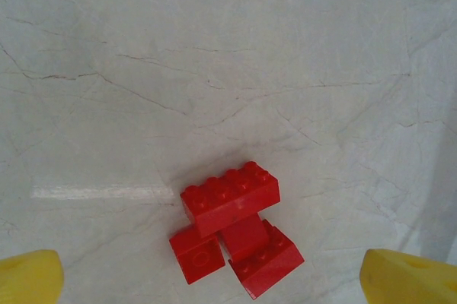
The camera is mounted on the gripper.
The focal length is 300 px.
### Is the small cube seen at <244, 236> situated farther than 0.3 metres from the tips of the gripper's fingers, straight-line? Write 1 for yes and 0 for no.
0

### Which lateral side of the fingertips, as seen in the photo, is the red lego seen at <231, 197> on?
right

